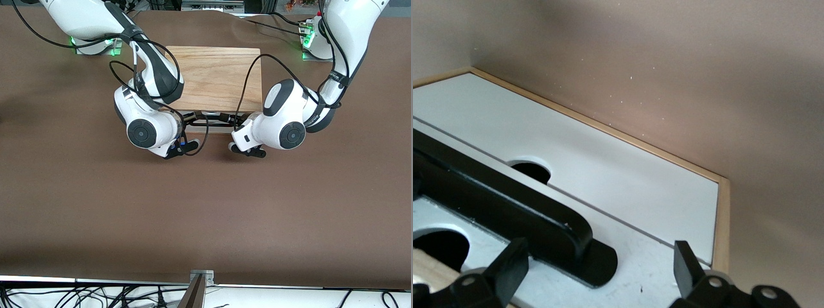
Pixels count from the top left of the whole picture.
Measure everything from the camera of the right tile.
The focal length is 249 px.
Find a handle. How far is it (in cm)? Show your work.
Pixel: (496, 199)
Edges: (497, 233), (522, 184)
Apparent size = sqrt((522 - 497)^2 + (233 - 184)^2) = 55 px
Physical size: about 3.6 cm
Distance from the camera = focal length * physical size / apparent size = 249 * 3.6 / 55 = 16.3 cm
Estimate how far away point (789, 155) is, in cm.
22.9
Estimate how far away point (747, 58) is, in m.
0.202
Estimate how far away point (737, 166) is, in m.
0.252
